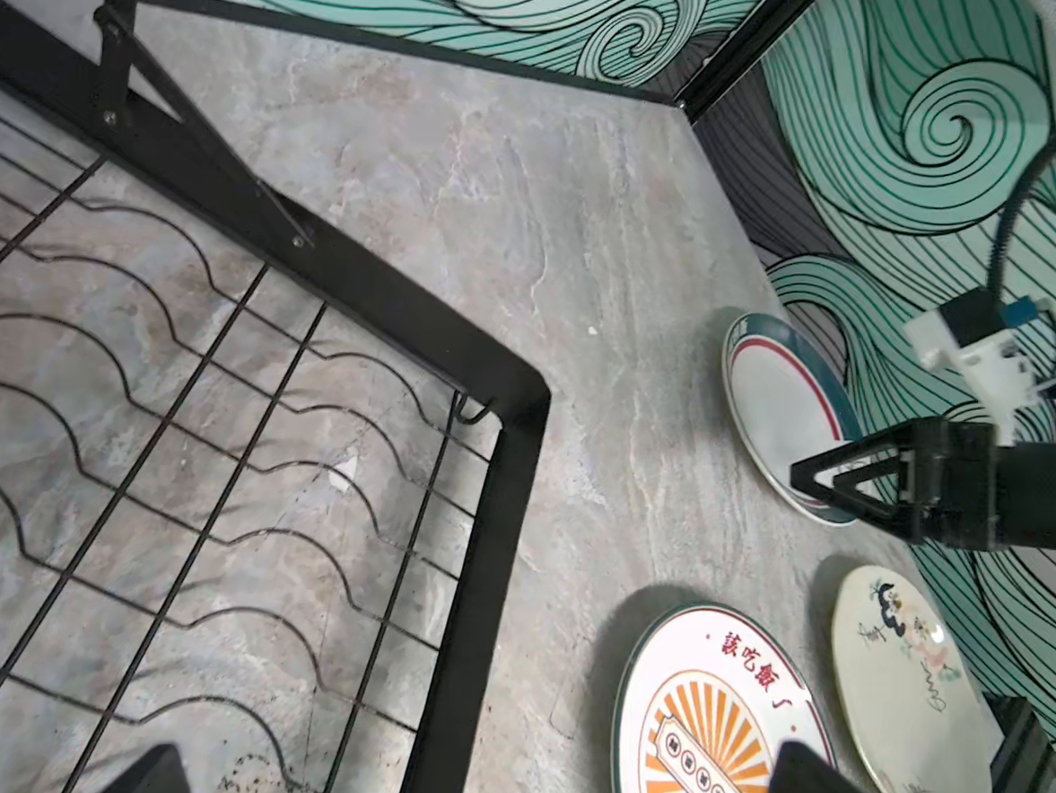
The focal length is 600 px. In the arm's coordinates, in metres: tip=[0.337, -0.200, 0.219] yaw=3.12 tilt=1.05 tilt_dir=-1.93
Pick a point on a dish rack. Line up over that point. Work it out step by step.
Dish rack: pixel (80, 471)
Going straight down, the gripper lands at: (239, 763)
Offset right in the image ≈ -0.083 m
Offset up in the image ≈ 0.099 m
Image right, in the arm's axes = (cos(yaw), sin(yaw)) = (cos(3.12), sin(3.12)) = (-1.000, 0.022)
Image up, in the arm's axes = (-sin(yaw), cos(yaw)) = (-0.022, -1.000)
Move = offset right × image right + offset up × image up = -0.083 × (-1.000, 0.022) + 0.099 × (-0.022, -1.000) = (0.081, -0.101) m
Target = tip + move = (0.337, -0.200) + (0.081, -0.101) = (0.418, -0.301) m
Distance to move = √(0.081² + (-0.101)²) = 0.129 m
Lined up to begin with (within 0.02 m)? 0.129 ≥ 0.02, so no
